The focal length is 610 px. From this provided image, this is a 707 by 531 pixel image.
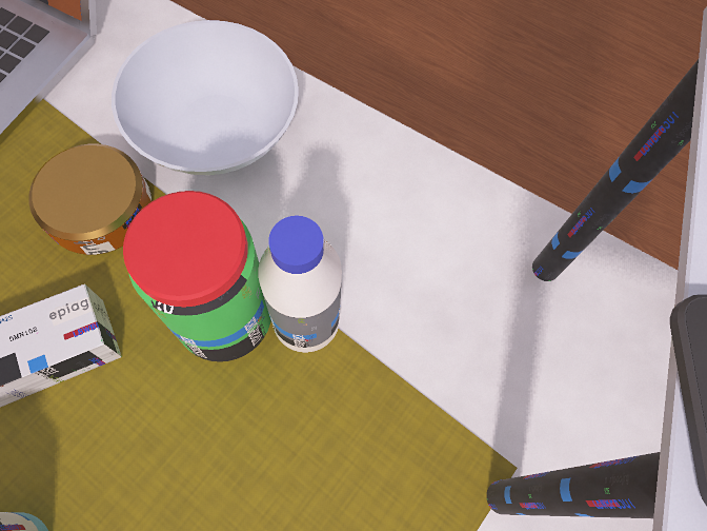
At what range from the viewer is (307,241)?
333 mm

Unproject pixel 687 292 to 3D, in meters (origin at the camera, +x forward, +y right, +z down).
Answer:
(0.213, 0.119, 0.010)

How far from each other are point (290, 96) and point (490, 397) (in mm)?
293

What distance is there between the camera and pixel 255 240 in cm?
49.8

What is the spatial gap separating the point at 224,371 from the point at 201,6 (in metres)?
1.314

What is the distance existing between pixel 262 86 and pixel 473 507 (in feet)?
1.263

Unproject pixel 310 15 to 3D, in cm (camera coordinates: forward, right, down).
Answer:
(152.0, -10.7, -62.6)

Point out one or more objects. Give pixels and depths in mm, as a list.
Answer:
- jar (199,273): 334 mm
- bowl (205,97): 544 mm
- can (88,197): 467 mm
- bottle (301,284): 351 mm

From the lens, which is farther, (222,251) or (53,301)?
(53,301)

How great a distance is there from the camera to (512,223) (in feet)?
1.682

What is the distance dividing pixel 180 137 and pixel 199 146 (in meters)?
0.019

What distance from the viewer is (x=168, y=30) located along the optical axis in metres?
0.517

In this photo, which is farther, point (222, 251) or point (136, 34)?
point (136, 34)

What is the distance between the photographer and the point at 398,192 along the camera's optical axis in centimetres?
52.0

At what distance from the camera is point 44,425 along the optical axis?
17.20 inches

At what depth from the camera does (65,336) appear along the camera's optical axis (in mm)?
421

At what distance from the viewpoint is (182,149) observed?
523 mm

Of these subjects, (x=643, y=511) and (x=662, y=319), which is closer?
(x=643, y=511)
